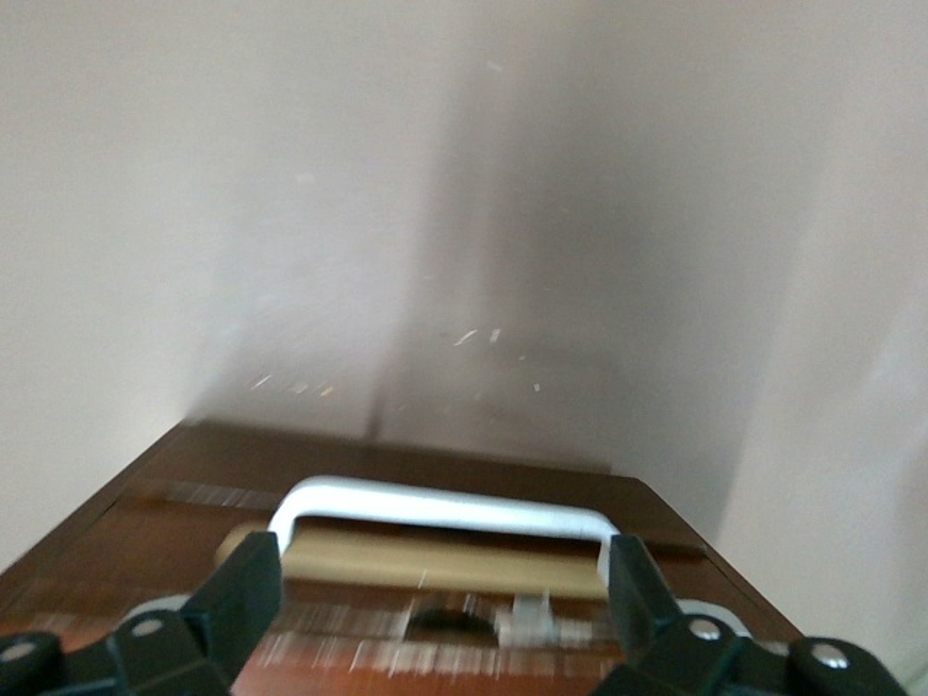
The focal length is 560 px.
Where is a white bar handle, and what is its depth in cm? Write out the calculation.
Location: (434, 506)
Edges: (274, 516), (605, 517)
Apparent size = √((605 - 274)² + (517 - 516)²) = 331 px
Actual size ≈ 15.8 cm
Depth = focal length × actual size / apparent size = 560 × 15.8 / 331 = 26.7 cm
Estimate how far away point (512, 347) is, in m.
0.41
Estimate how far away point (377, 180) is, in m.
0.37
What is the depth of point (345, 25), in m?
0.35
